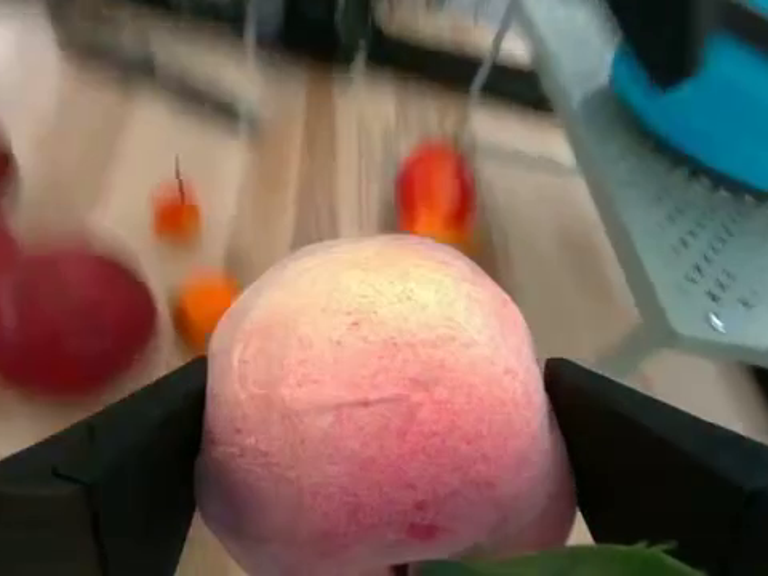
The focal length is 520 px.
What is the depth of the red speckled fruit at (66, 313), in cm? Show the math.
Physical size: about 6.4 cm
Endpoints: (66, 248), (66, 394)
Size in pixels = 394 - 248 = 146 px
Distance = focal length * physical size / size in pixels = 520 * 6.4 / 146 = 22.8 cm
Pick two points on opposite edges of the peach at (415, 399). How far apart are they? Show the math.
Physical size: about 5.6 cm
Endpoints: (204, 431), (541, 380)
Size in pixels = sqrt((541 - 204)^2 + (431 - 380)^2) = 341 px
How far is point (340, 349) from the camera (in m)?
0.08
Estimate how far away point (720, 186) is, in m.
0.28
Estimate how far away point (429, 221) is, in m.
0.35
